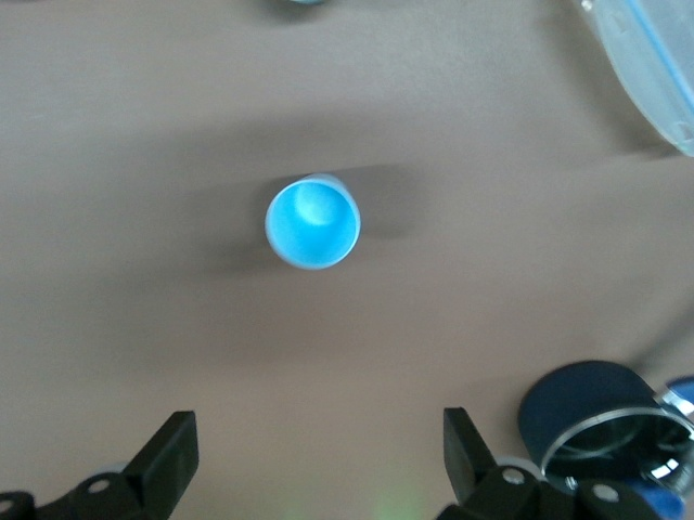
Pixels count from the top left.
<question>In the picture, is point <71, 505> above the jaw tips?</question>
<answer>No.</answer>
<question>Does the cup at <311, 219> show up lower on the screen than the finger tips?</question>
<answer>No.</answer>
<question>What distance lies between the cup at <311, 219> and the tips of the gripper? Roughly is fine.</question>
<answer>~11in.</answer>
